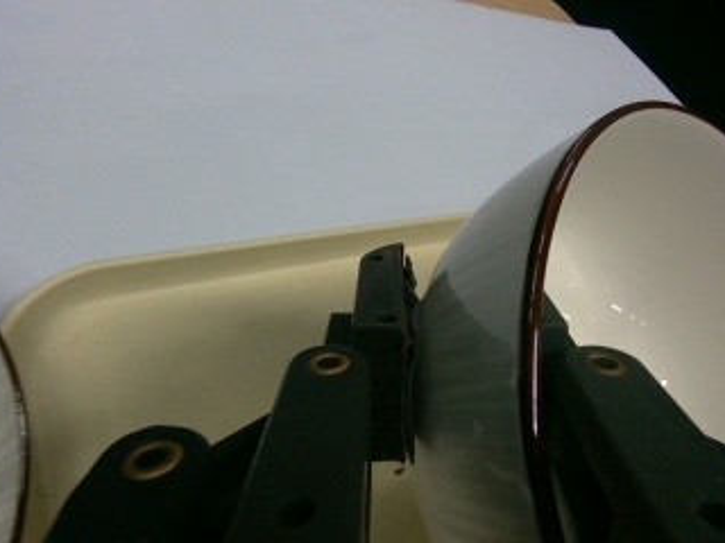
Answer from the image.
Input: is the bowl seen at (694,281) closer than 0.096 meters to the camera
Output: no
Input: What's the z-distance of point (39,437) from the camera, in m? Digits only.
Output: 0.138
Input: Tell me whether the tray seen at (193,306) is closer to the camera than point (347,412).
Output: no
Input: which of point (587,442) and point (696,388) does the camera see from farther away
Output: point (696,388)
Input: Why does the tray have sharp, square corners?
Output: The tray's visible corner is in fact rounded, not sharp and square.
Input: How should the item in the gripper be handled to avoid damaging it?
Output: Grip gently and avoid knocks.
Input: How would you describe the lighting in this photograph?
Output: Rather dim, with small bright reflections.
